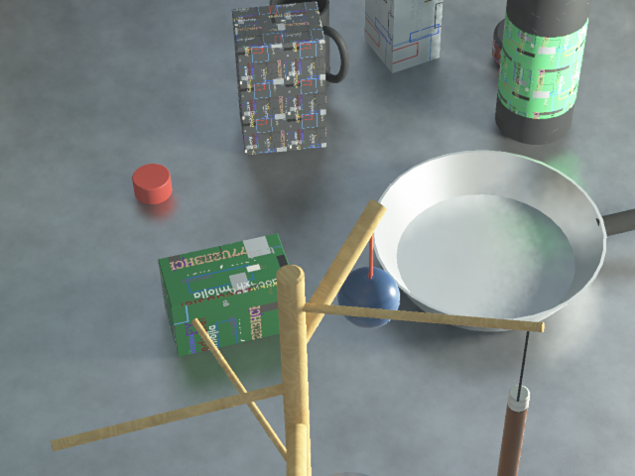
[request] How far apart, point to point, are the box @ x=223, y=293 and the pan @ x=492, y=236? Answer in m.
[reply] 0.31
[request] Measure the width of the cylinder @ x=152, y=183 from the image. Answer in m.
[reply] 0.04
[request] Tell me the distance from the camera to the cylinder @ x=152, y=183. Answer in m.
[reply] 1.53
